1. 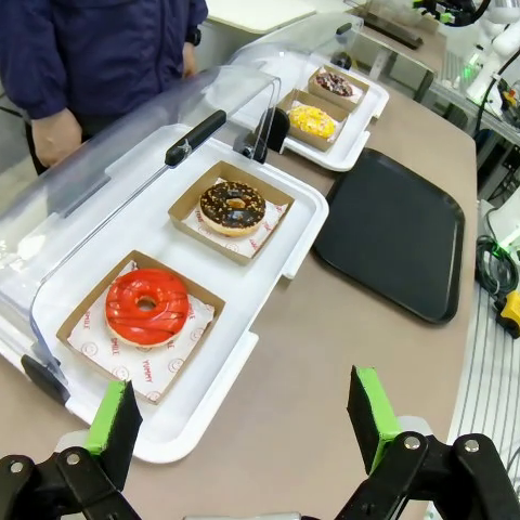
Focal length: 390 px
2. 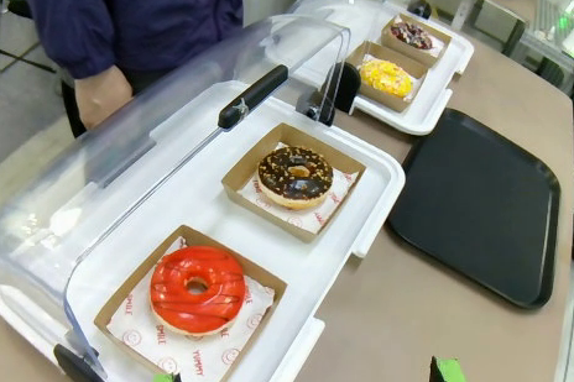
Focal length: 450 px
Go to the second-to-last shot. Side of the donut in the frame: left.
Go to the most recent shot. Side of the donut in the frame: left.
